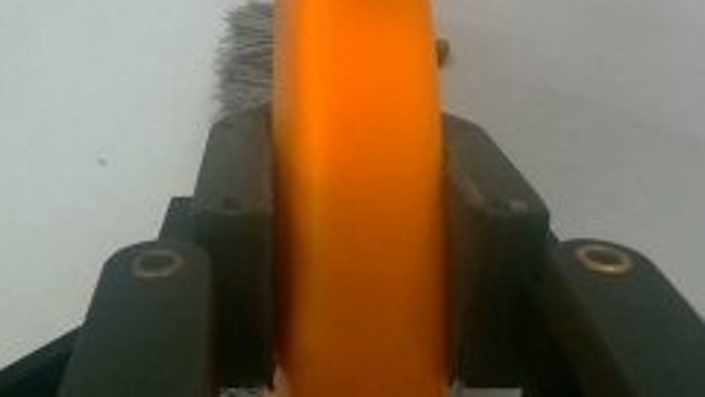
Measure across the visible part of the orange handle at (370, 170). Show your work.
Actual span ≈ 2.1 cm
Edge pixels: (277, 170), (439, 170)
Span in the image = 439 - 277 = 162 px
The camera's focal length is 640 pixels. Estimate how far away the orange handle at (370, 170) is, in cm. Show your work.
Depth = focal length × actual span / span in the image = 640 × 2.1 / 162 = 8.3 cm
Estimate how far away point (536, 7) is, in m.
0.139
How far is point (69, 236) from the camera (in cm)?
16.3
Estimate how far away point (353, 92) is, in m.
0.079
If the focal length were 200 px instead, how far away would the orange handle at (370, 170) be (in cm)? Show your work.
Depth = focal length × actual span / span in the image = 200 × 2.1 / 162 = 2.6 cm
